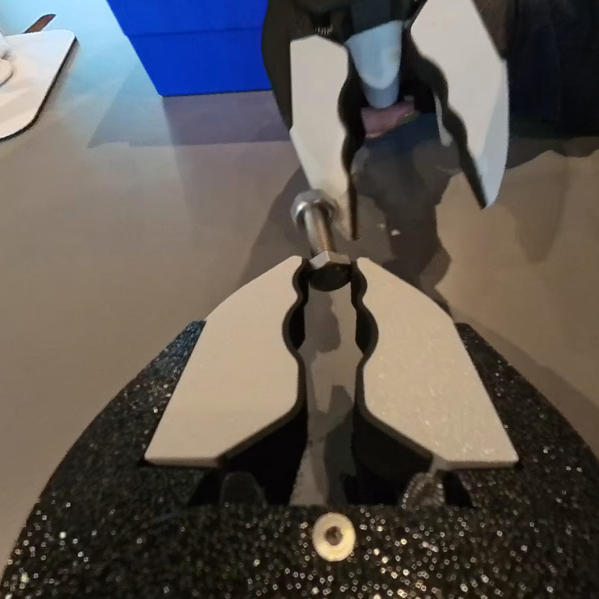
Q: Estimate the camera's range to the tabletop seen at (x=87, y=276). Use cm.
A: Approximately 22.5 cm.
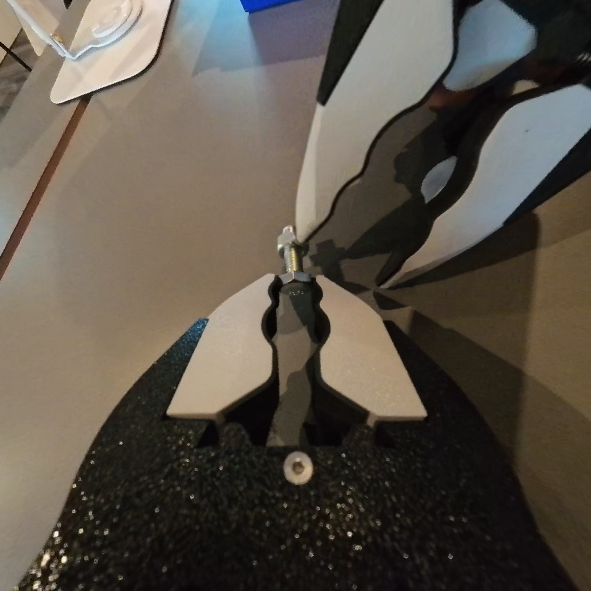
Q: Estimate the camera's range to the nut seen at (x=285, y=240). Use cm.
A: Approximately 13.0 cm.
